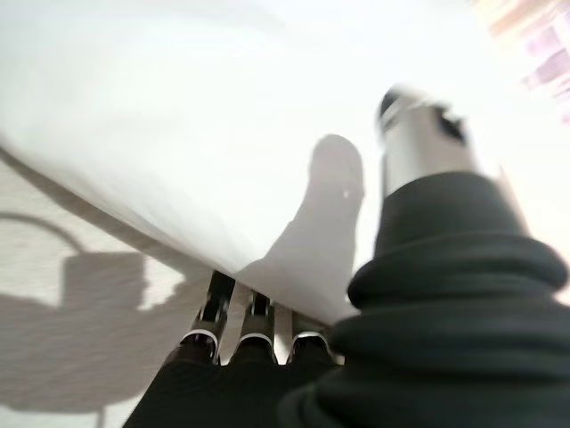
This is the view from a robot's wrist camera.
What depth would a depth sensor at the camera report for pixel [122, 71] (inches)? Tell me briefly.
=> 4.8in or so.
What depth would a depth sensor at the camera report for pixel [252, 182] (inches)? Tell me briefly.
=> 5.1in or so.
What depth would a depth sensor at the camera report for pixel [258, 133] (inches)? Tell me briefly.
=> 5.3in or so.
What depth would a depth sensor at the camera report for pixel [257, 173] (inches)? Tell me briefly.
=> 5.2in or so.
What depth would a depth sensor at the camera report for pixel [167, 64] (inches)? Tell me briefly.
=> 5.0in or so.
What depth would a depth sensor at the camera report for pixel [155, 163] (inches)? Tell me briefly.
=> 4.6in or so.
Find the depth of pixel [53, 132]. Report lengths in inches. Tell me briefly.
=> Maybe 4.5in.
